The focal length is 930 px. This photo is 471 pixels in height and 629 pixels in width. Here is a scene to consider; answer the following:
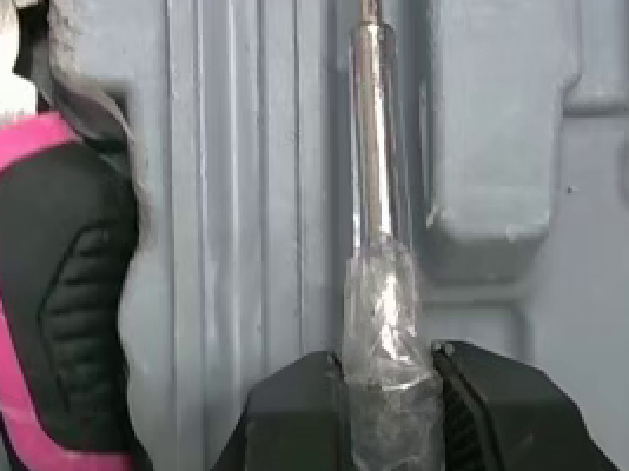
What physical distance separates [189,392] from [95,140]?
0.036 m

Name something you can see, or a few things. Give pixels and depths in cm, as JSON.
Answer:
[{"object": "pliers", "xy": [3, 241], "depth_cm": 10.7}]

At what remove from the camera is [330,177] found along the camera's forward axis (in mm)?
113

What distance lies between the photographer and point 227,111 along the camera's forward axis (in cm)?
11.2

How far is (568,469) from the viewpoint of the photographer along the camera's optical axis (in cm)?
7.2

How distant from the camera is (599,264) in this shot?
4.84 inches

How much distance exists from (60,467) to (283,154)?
45 mm

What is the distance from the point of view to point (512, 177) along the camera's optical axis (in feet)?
0.376

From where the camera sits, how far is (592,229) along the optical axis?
0.124 meters

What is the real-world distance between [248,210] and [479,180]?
0.028 meters

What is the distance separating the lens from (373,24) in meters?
0.113

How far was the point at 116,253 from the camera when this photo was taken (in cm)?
11.1

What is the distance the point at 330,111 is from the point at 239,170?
1.3 centimetres

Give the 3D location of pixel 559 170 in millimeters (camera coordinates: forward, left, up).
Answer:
(116, -30, 8)

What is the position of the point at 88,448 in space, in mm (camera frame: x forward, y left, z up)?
(107, 26, -25)
